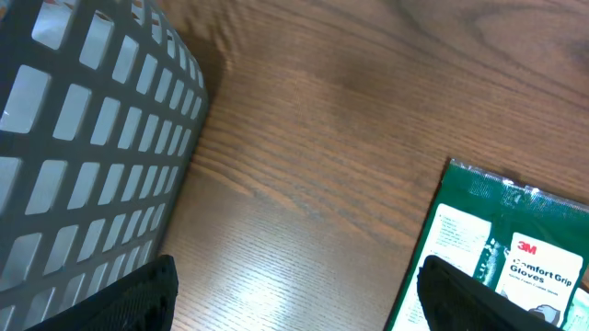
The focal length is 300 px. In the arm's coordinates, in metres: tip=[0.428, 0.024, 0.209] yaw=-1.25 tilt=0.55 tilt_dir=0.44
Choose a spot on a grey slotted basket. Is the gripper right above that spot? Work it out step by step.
Grey slotted basket: pixel (101, 124)
Where the gripper would land: (310, 216)
Offset right in the picture ≈ -0.107 m
Offset up in the picture ≈ 0.061 m
Picture right, in the arm's axes = (cos(yaw), sin(yaw)) = (cos(-1.25), sin(-1.25)) = (0.315, -0.949)
Picture up, in the arm's axes = (-sin(yaw), cos(yaw)) = (0.949, 0.315)
Move = offset right · picture right + offset up · picture up = -0.107 · (0.315, -0.949) + 0.061 · (0.949, 0.315) = (0.024, 0.121) m
New position = tip + move = (0.428, 0.024) + (0.024, 0.121) = (0.452, 0.145) m
Distance to move = √(0.024² + 0.121²) = 0.123 m
Lined up (within 0.02 m)? 0.123 ≥ 0.02, so no
